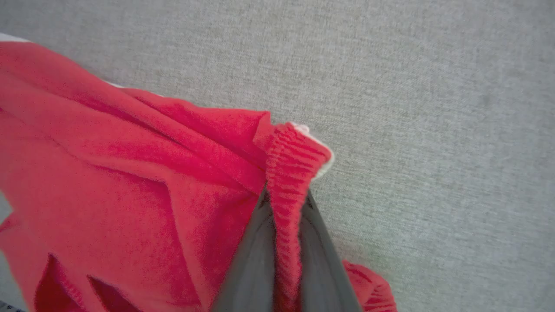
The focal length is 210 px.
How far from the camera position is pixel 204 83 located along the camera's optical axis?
0.12m

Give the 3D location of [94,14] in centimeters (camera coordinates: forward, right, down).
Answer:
(12.4, -11.1, -8.6)

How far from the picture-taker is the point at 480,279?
0.10 metres

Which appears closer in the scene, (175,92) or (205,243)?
(205,243)

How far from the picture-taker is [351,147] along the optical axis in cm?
11.0

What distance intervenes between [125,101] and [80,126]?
2.9 cm

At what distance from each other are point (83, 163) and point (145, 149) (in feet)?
0.12

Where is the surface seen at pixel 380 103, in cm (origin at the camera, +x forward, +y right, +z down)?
(11.0, 5.4, -2.7)

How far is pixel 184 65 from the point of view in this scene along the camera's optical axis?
0.389 feet

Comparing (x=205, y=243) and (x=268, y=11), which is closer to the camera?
(x=205, y=243)

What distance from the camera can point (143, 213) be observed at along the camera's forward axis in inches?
4.29

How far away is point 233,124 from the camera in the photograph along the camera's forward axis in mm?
106

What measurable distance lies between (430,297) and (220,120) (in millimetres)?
140

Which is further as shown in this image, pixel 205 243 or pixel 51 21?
pixel 51 21

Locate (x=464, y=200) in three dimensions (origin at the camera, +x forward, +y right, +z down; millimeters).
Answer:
(106, 95, 23)

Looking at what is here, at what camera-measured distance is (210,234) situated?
99 mm

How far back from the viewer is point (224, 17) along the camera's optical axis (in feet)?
0.39

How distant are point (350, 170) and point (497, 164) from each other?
0.249ft

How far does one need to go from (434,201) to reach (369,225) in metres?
0.04

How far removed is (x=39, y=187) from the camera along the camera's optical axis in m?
0.11

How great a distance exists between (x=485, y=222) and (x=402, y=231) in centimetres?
4.3
